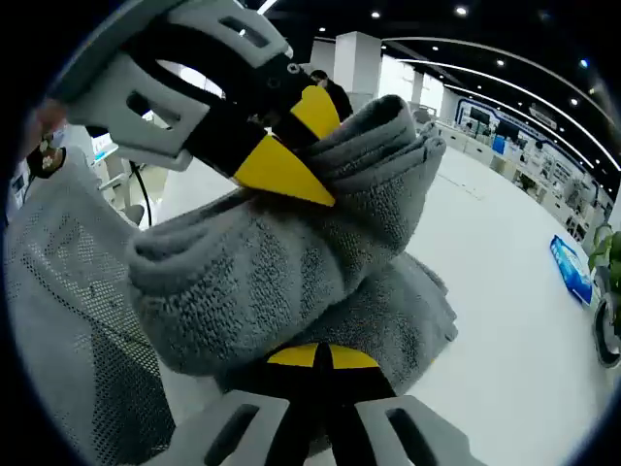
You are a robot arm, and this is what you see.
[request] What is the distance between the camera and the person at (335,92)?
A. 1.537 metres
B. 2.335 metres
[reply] A. 1.537 metres
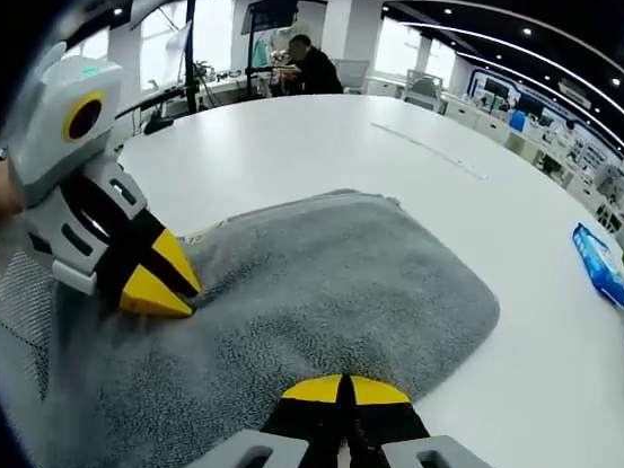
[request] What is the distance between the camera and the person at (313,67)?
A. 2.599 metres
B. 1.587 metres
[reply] B. 1.587 metres
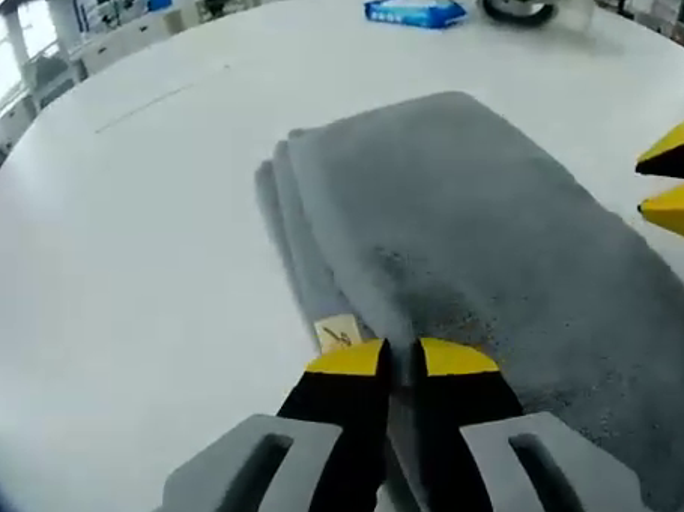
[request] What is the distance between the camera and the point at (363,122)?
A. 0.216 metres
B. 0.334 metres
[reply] A. 0.216 metres
